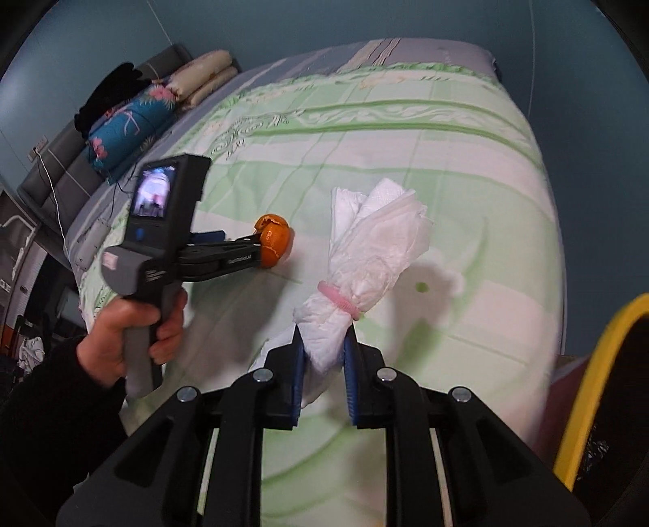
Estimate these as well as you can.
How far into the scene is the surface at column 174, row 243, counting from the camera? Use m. 0.156 m
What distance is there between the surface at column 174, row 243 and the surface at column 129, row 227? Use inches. 2.5 in
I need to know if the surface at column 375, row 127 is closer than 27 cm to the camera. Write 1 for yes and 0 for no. 0
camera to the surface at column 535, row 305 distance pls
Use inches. 6.0 in
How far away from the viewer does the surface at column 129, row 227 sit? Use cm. 16.4 cm
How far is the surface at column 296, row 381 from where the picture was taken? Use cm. 7.9 cm
